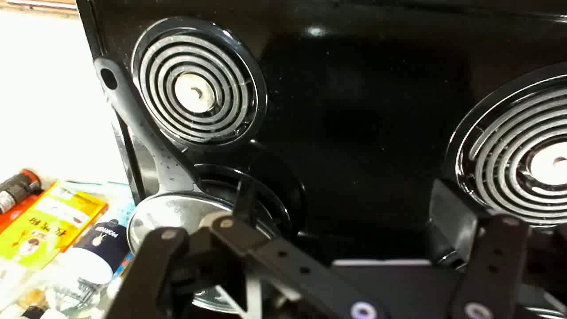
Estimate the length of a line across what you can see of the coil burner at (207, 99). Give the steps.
True size ≈ 17.3 cm
Edge pixels: (173, 17), (227, 144)
Size in the image = √((227 − 173)² + (144 − 17)²) = 138 px
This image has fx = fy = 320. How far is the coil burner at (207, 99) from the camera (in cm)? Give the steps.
Depth = focal length × true size / size in the image = 320 × 17.3 / 138 = 40.1 cm
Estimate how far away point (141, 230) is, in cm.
49.0
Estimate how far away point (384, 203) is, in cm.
47.4
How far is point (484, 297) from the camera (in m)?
0.074
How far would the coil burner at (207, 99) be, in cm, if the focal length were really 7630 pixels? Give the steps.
Depth = focal length × true size / size in the image = 7630 × 17.3 / 138 = 956.5 cm
